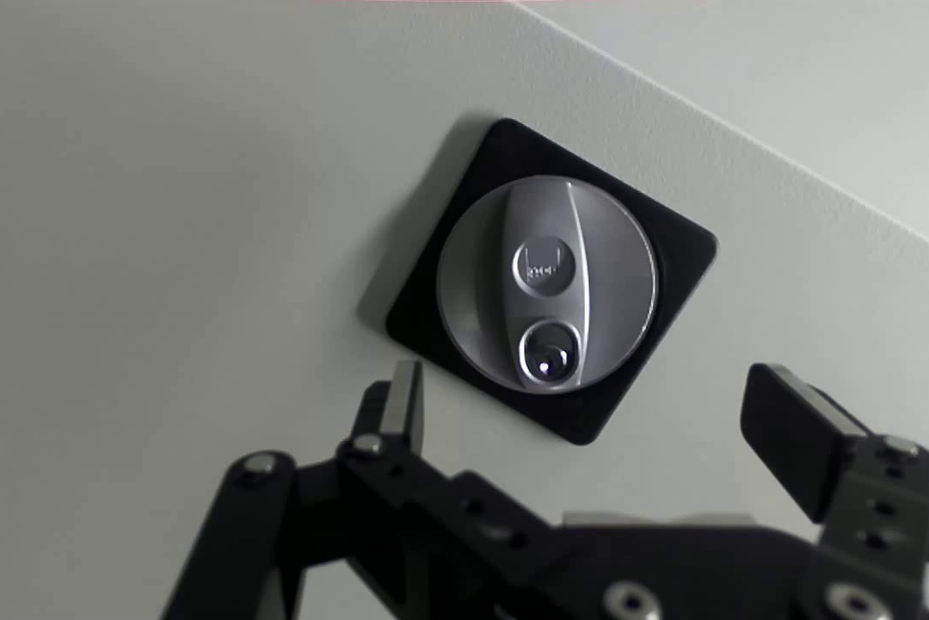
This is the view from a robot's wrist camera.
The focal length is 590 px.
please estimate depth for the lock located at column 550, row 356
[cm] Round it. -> 21 cm
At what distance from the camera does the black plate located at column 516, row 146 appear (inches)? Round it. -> 9 in
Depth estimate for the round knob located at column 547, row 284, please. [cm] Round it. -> 21 cm
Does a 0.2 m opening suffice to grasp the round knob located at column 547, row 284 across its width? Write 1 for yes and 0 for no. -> 1
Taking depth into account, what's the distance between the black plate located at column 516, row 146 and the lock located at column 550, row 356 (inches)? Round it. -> 3 in
